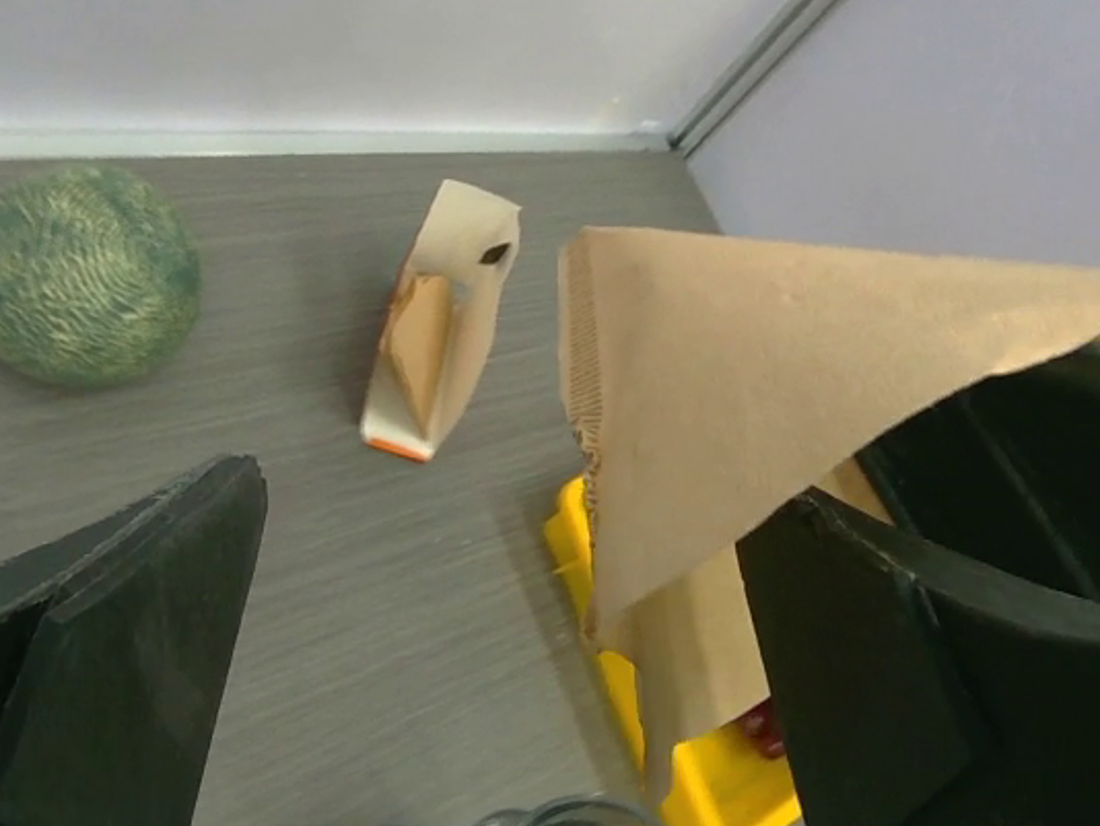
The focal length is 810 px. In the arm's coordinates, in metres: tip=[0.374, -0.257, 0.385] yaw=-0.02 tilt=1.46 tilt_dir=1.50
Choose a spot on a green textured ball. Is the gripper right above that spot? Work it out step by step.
Green textured ball: pixel (81, 260)
Where the gripper would land: (195, 751)
Gap right in the picture ≈ -0.112 m
Gap up in the picture ≈ 0.199 m
Picture right, in the arm's axes = (cos(yaw), sin(yaw)) = (cos(-0.02), sin(-0.02)) = (1.000, -0.020)
Picture up, in the arm's axes = (-sin(yaw), cos(yaw)) = (0.020, 1.000)
Move = gap right · picture right + gap up · picture up = -0.112 · (1.000, -0.020) + 0.199 · (0.020, 1.000) = (-0.108, 0.201) m
New position = tip + move = (0.374, -0.257) + (-0.108, 0.201) = (0.266, -0.056) m
Distance to move = √((-0.108)² + 0.201²) = 0.228 m
Lined up (within 0.02 m)? 0.228 ≥ 0.02, so no
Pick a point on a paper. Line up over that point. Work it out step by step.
Paper: pixel (437, 338)
Where the gripper would land: (195, 751)
Gap right in the picture ≈ 0.103 m
Gap up in the picture ≈ 0.264 m
Picture right, in the arm's axes = (cos(yaw), sin(yaw)) = (cos(-0.02), sin(-0.02)) = (1.000, -0.020)
Picture up, in the arm's axes = (-sin(yaw), cos(yaw)) = (0.020, 1.000)
Move = gap right · picture right + gap up · picture up = 0.103 · (1.000, -0.020) + 0.264 · (0.020, 1.000) = (0.108, 0.262) m
New position = tip + move = (0.374, -0.257) + (0.108, 0.262) = (0.482, 0.005) m
Distance to move = √(0.108² + 0.262²) = 0.283 m
Lined up to begin with (within 0.02 m)? 0.283 ≥ 0.02, so no
